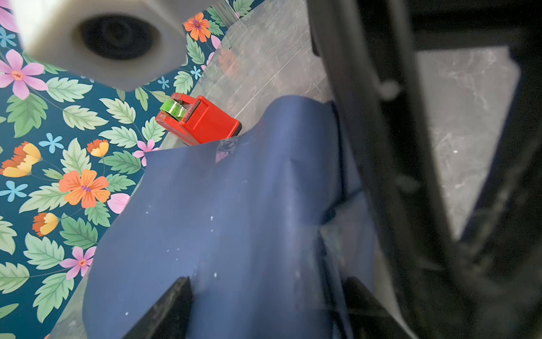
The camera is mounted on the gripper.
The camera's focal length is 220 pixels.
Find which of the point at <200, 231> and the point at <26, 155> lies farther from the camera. the point at <26, 155>
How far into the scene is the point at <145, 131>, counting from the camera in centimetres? 52 cm
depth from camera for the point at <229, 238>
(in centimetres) 10 cm
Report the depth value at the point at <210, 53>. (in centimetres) 65 cm
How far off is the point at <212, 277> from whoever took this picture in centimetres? 9 cm
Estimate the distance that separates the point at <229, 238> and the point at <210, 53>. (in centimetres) 68 cm
